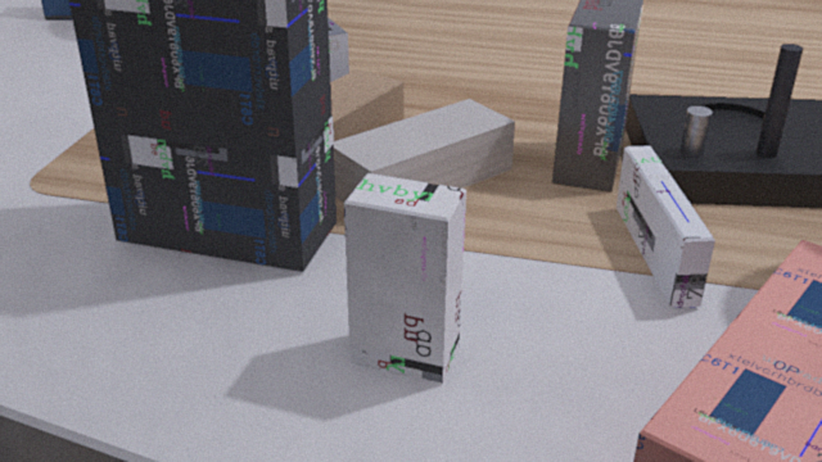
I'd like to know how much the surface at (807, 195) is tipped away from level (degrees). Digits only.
90
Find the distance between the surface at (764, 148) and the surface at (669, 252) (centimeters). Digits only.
9.7
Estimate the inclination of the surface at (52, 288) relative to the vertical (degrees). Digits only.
90
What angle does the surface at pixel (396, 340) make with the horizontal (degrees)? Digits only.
90
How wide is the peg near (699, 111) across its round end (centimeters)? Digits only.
1.0
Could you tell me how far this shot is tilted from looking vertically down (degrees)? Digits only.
58
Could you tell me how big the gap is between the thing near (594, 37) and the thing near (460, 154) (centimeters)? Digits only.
1.9
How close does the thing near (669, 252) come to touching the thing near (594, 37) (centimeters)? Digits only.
1.3
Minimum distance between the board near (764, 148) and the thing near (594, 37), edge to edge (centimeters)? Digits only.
0.5
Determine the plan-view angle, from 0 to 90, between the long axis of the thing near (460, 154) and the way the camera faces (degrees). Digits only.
52
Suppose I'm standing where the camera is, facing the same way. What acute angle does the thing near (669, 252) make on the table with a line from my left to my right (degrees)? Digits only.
85
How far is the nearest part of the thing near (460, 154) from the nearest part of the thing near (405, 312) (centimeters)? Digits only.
6.9
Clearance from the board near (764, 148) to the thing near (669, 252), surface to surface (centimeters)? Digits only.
0.7
